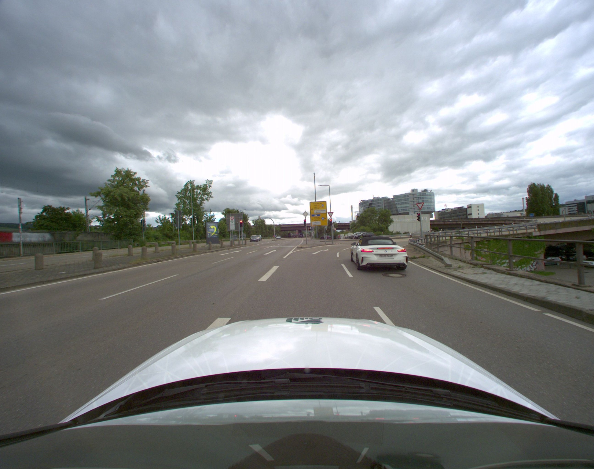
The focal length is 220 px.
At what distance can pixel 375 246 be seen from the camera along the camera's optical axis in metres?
8.34

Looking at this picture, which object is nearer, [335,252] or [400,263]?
[400,263]

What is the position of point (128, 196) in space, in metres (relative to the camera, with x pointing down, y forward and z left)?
(-4.48, 27.38, 21.26)

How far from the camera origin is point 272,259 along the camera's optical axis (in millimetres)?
12710

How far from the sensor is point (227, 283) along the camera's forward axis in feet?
22.4

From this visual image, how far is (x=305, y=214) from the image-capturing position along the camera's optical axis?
2959cm

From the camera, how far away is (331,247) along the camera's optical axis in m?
23.0

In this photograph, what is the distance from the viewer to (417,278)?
7056 millimetres

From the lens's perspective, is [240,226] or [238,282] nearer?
[238,282]

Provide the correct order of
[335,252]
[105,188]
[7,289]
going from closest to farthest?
1. [7,289]
2. [335,252]
3. [105,188]

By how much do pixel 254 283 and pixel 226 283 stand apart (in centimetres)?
90

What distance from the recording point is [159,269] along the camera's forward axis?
9735 mm

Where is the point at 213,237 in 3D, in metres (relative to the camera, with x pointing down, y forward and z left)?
(0.56, 26.80, 10.52)

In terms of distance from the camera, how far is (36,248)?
78.9ft

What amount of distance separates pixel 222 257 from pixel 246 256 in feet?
4.85

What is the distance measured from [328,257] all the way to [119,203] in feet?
94.6

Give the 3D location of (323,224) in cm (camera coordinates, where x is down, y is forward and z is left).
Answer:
(-112, 2936, -293)

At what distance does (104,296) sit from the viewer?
551 centimetres

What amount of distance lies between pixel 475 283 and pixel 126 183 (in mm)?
35967

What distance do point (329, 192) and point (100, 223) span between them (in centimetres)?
3645

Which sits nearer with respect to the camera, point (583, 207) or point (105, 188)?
point (105, 188)

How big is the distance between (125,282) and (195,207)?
145ft

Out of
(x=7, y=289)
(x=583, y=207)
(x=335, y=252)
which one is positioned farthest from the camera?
(x=583, y=207)
